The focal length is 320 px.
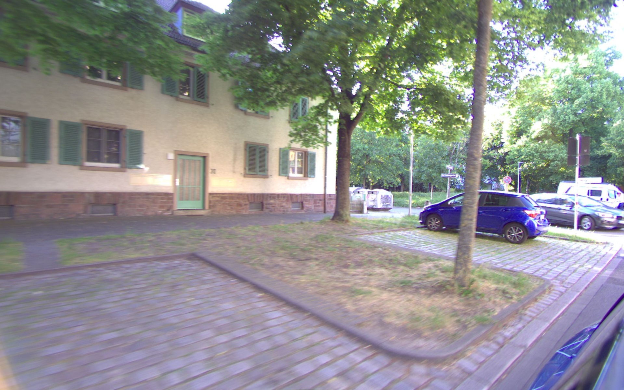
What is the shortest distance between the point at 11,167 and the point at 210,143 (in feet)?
20.7

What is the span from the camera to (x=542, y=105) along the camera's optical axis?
36.1 m

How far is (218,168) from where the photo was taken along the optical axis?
45.6 ft

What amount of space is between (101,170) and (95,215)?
4.91 feet

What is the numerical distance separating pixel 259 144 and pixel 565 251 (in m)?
11.9

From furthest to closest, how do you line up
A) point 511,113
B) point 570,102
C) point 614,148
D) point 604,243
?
point 511,113 → point 570,102 → point 614,148 → point 604,243

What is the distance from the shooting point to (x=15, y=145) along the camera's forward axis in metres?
9.80

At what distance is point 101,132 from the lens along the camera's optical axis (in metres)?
11.1

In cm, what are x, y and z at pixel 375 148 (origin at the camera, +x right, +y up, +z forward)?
(776, 473, 3712)

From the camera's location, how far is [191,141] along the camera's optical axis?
1310cm

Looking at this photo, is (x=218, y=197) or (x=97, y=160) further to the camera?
(x=218, y=197)

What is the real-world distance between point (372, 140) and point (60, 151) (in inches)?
1311

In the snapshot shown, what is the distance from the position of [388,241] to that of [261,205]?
807cm

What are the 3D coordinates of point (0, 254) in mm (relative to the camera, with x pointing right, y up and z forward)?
(-5155, -1029, 5411)

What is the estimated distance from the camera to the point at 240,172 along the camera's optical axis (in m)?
14.6

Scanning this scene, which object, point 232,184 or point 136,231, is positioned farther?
point 232,184

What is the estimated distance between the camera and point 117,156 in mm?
11613

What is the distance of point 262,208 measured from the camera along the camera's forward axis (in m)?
15.5

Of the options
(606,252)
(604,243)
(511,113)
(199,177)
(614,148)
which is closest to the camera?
(606,252)

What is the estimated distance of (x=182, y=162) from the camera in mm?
13018

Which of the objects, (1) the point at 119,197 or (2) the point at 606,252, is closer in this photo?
(2) the point at 606,252

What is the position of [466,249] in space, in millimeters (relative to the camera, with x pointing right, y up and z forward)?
(3910, -1390, 7953)

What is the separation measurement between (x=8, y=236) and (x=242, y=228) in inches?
201
